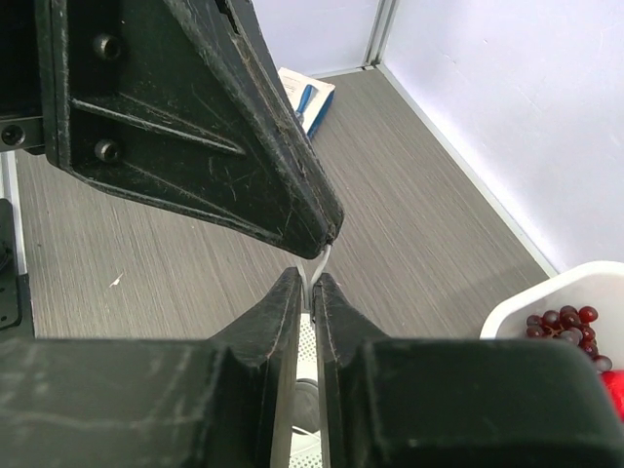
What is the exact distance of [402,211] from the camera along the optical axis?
2.070 feet

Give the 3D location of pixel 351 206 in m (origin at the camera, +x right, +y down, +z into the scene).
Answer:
(0.062, -0.045, 0.623)

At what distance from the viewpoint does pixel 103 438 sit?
3.0 cm

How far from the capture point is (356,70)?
0.83 m

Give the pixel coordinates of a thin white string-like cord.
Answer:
(324,261)

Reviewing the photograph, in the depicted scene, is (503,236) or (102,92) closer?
(102,92)

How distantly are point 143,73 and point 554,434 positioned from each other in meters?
0.12

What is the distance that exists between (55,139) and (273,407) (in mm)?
99

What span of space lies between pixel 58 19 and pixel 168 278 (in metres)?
0.46

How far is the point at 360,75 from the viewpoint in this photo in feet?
2.68

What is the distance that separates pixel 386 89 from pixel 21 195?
2.232 feet

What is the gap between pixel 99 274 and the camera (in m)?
0.51

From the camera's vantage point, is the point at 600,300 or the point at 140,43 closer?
the point at 140,43

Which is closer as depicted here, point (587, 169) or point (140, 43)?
point (140, 43)

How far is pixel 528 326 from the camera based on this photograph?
486mm

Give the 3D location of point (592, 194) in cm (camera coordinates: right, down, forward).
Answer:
(39.7, -5.6, 53.8)

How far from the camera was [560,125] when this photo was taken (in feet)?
1.81

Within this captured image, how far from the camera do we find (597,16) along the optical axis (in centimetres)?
47.1
